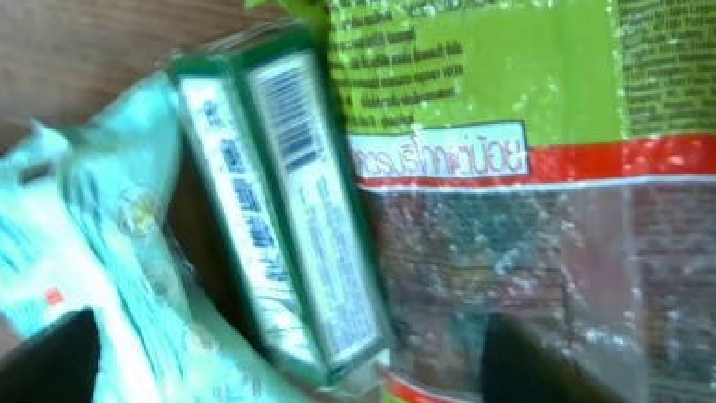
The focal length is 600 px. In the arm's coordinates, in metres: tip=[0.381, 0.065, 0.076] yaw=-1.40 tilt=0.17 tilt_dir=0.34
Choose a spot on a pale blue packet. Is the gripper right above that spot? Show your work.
Pale blue packet: pixel (45, 215)
Going straight down, the gripper lands at: (296, 206)
Offset right in the image ≈ -0.062 m
Offset up in the image ≈ -0.002 m
Image right, in the arm's axes = (cos(yaw), sin(yaw)) = (cos(-1.40), sin(-1.40)) = (0.170, -0.985)
Image up, in the arm's axes = (-sin(yaw), cos(yaw)) = (0.985, 0.170)
Move = offset right * image right + offset up * image up = -0.062 * (0.170, -0.985) + (-0.002) * (0.985, 0.170) = (-0.013, 0.061) m
Goal = tip + move = (0.381, 0.065) + (-0.013, 0.061) = (0.368, 0.126) m
Distance to move = sqrt((-0.013)^2 + 0.061^2) = 0.062 m
Lined up (within 0.02 m)? 0.062 >= 0.02, so no
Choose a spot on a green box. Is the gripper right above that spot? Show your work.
Green box: pixel (263, 130)
Going straight down, the gripper lands at: (296, 206)
Offset right in the image ≈ -0.008 m
Offset up in the image ≈ 0.020 m
Image right, in the arm's axes = (cos(yaw), sin(yaw)) = (cos(-1.40), sin(-1.40)) = (0.170, -0.985)
Image up, in the arm's axes = (-sin(yaw), cos(yaw)) = (0.985, 0.170)
Move = offset right * image right + offset up * image up = -0.008 * (0.170, -0.985) + 0.020 * (0.985, 0.170) = (0.018, 0.011) m
Goal = tip + move = (0.381, 0.065) + (0.018, 0.011) = (0.399, 0.076) m
Distance to move = sqrt(0.018^2 + 0.011^2) = 0.021 m
Lined up (within 0.02 m)? 0.021 >= 0.02, so no
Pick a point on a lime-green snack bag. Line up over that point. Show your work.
Lime-green snack bag: pixel (604, 48)
Going straight down, the gripper lands at: (296, 206)
Offset right in the image ≈ 0.062 m
Offset up in the image ≈ 0.042 m
Image right, in the arm's axes = (cos(yaw), sin(yaw)) = (cos(-1.40), sin(-1.40)) = (0.170, -0.985)
Image up, in the arm's axes = (-sin(yaw), cos(yaw)) = (0.985, 0.170)
Move = offset right * image right + offset up * image up = 0.062 * (0.170, -0.985) + 0.042 * (0.985, 0.170) = (0.052, -0.054) m
Goal = tip + move = (0.381, 0.065) + (0.052, -0.054) = (0.433, 0.011) m
Distance to move = sqrt(0.052^2 + (-0.054)^2) = 0.075 m
Lined up to begin with (within 0.02 m)? 0.075 >= 0.02, so no
